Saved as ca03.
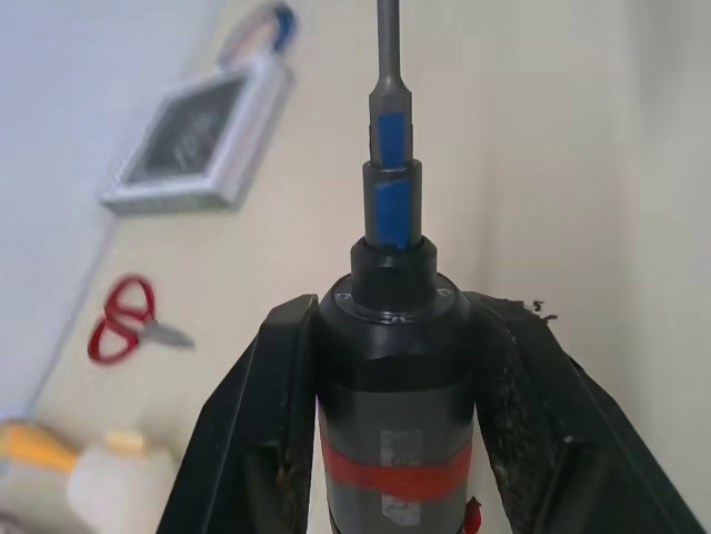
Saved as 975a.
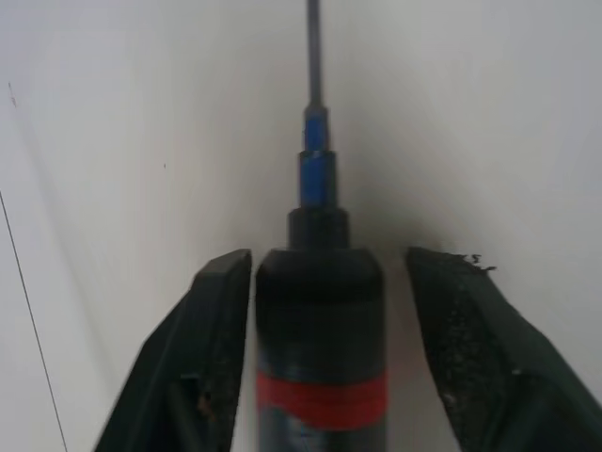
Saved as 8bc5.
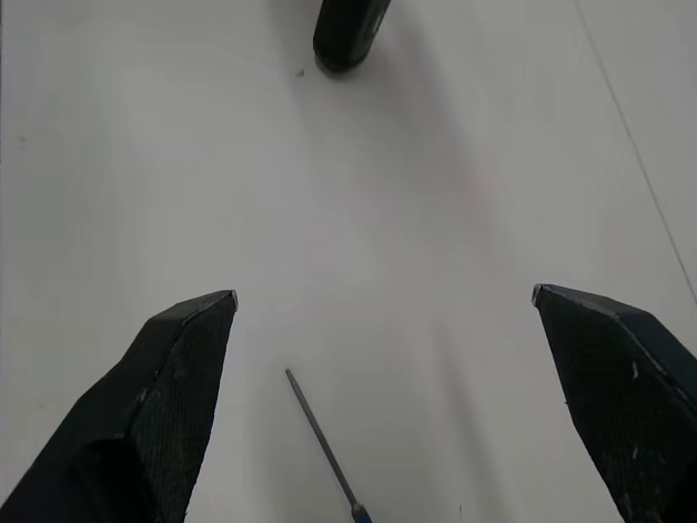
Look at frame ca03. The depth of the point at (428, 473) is 8.7 cm.
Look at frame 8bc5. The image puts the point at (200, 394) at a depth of 7.9 cm.
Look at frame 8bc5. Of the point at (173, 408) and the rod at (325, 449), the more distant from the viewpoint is the rod at (325, 449).
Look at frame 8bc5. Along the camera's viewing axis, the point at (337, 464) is 21.1 cm out.
